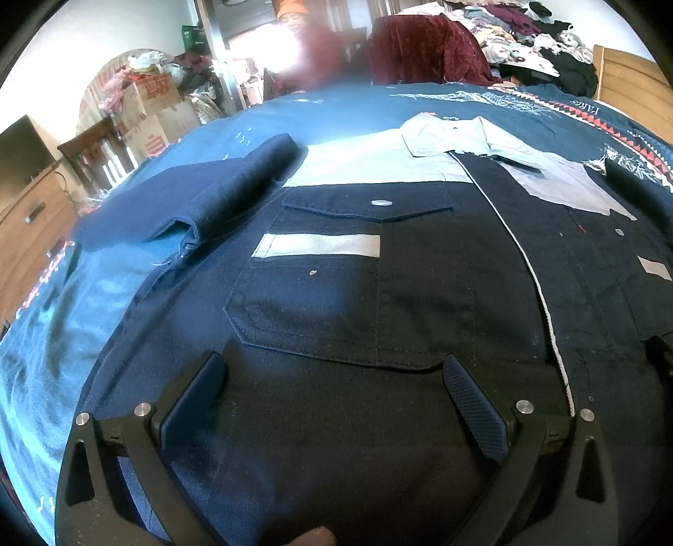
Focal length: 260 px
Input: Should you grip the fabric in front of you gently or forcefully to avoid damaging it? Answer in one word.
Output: Gently
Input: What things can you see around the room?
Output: I can see a shirt on a blue bed cover, a pile of clothes, cardboard boxes and wooden furniture.
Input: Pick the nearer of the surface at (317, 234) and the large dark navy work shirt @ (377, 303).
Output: large dark navy work shirt @ (377, 303)
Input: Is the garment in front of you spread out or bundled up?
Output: It is spread out on the bed.
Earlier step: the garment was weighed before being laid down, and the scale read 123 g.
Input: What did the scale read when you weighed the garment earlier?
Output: The scale read 123 g.
